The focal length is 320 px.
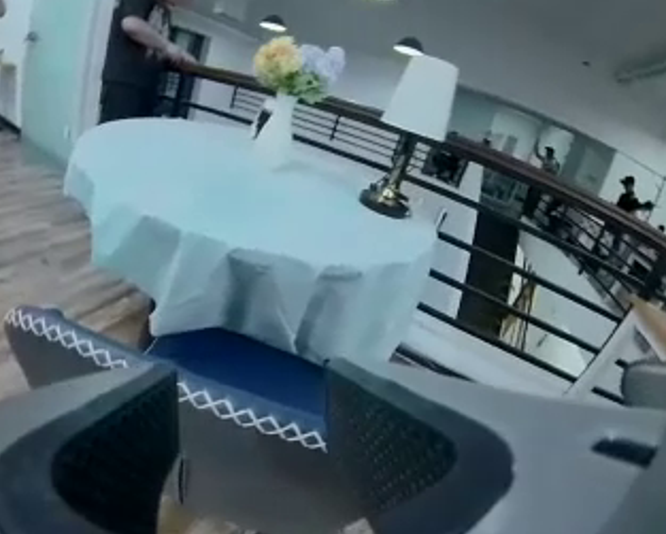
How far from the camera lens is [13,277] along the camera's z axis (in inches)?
37.53

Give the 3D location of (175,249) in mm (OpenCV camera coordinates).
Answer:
(-234, -21, 443)

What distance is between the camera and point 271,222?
53.7 centimetres

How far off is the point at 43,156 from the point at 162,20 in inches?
61.86

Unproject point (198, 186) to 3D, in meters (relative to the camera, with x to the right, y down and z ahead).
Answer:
(-0.252, -0.151, 0.557)

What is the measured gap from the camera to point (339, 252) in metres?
0.53

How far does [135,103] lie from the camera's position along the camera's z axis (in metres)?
1.41

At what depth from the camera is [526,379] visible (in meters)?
1.62

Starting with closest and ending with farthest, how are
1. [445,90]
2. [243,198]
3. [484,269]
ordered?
1. [243,198]
2. [445,90]
3. [484,269]

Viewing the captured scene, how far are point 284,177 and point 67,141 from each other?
206.0cm

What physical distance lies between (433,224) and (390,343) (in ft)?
1.10

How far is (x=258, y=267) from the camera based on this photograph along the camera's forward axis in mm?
465

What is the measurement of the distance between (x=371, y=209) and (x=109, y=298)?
110.2 cm

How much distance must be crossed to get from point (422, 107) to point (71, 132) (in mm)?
2278

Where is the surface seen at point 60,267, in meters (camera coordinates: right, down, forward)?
(-1.215, 0.046, 1.132)

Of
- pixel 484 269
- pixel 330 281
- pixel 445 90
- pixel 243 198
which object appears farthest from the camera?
pixel 484 269

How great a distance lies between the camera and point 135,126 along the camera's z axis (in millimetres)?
769

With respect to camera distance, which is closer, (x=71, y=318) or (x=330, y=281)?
(x=330, y=281)

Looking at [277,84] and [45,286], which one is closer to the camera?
[277,84]

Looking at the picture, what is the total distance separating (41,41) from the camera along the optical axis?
1398 millimetres

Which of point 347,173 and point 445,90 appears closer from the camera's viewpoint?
point 445,90

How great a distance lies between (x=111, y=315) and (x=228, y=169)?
2.762 feet

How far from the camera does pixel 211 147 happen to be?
812 mm
